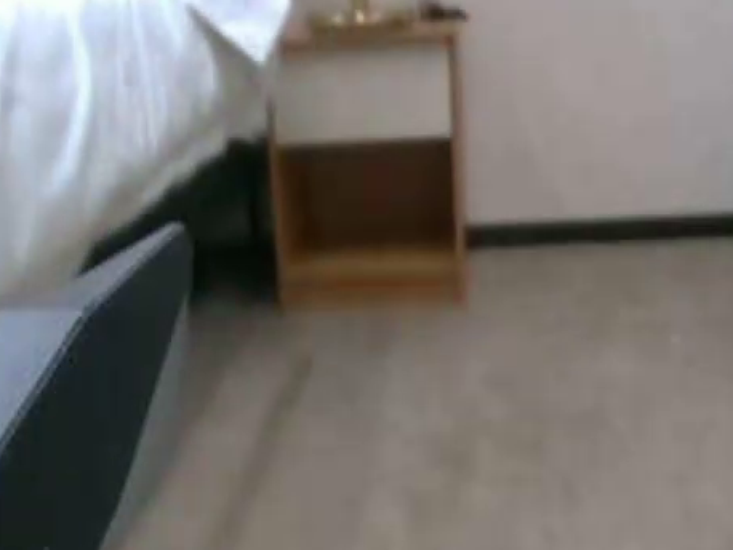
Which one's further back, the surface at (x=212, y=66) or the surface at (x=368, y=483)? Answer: surface at (x=212, y=66)
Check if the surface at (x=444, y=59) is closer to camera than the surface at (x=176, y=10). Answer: No
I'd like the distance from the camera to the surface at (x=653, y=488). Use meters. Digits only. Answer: 1.03
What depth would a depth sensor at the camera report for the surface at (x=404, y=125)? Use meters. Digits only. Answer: 1.58
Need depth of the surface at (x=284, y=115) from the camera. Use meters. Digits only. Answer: 1.61
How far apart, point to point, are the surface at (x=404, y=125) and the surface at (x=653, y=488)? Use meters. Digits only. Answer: 0.77
